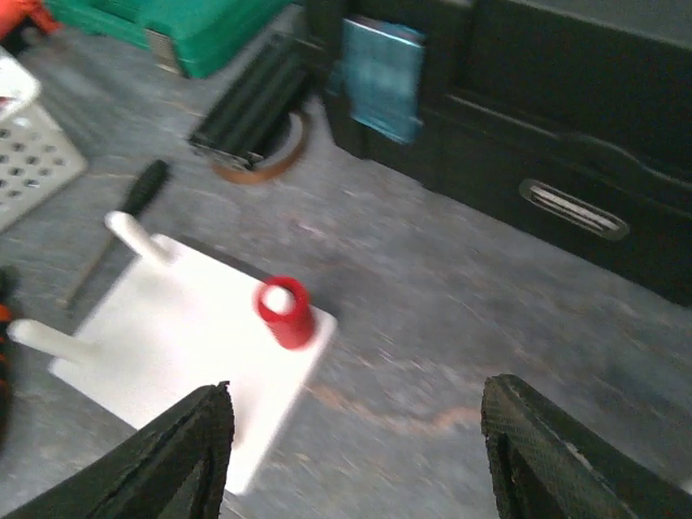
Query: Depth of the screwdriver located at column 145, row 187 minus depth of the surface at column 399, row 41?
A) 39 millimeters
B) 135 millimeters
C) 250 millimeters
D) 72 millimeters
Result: B
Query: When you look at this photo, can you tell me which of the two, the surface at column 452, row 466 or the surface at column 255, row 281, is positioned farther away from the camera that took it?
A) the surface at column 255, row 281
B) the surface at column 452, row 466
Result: A
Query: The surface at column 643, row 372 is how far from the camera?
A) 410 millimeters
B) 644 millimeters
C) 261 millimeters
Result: C
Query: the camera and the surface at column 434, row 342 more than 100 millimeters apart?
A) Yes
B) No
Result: A
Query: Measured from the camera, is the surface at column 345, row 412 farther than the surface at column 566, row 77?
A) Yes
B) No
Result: A
